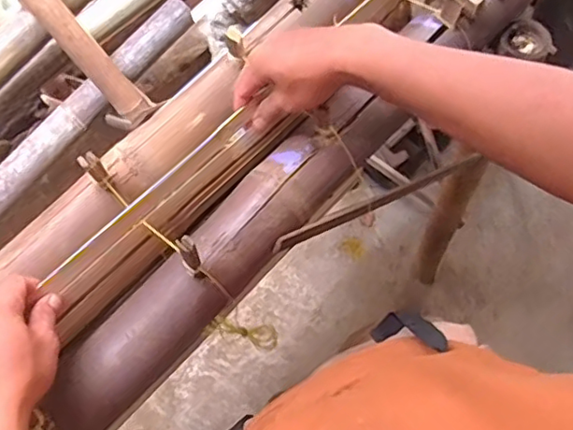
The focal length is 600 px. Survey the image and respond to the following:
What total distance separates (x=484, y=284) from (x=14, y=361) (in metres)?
1.342

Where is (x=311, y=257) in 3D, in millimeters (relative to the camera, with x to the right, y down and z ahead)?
(63, 110, 1549)

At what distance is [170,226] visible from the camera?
1.980ft

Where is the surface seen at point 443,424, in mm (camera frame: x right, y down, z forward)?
(91, 122, 349)

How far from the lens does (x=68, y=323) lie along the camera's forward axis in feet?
1.782

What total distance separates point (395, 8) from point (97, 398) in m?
0.516

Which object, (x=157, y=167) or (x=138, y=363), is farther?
(x=157, y=167)

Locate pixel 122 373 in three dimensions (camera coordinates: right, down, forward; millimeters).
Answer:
(-147, 142, 535)

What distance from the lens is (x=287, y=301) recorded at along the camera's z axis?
59.44 inches

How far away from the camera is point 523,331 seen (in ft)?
4.751

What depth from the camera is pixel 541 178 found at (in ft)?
1.454

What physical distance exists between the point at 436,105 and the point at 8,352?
1.219 feet

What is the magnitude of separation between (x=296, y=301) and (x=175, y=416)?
404 millimetres

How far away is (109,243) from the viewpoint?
56.7cm

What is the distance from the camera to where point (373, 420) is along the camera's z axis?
1.326 ft

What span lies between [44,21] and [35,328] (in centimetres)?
68.8

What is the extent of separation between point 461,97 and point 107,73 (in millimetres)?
803

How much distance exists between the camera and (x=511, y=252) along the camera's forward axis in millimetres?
1538

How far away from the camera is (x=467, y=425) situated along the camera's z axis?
332 millimetres

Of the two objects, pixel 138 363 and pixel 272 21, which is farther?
pixel 272 21
